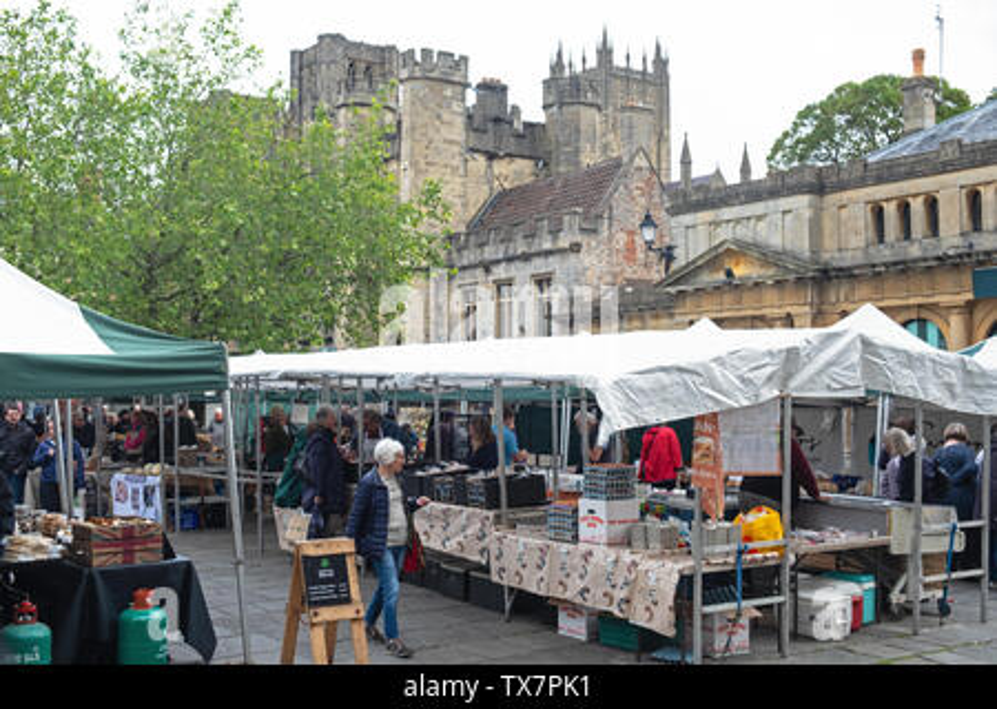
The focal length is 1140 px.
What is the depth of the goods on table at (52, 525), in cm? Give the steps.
Edge pixels: (38, 525), (69, 525)
Actual size ≈ 24.3 cm
Size in pixels = 69 − 38 = 31 px
Distance from the camera = focal length × actual size / size in pixels = 1140 × 24.3 / 31 = 893.6 cm
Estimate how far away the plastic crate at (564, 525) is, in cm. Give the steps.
Edge pixels: (563, 503), (563, 541)
Actual size ≈ 32.4 cm
Size in pixels = 541 − 503 = 38 px
Distance from the camera = focal length × actual size / size in pixels = 1140 × 32.4 / 38 = 972.0 cm
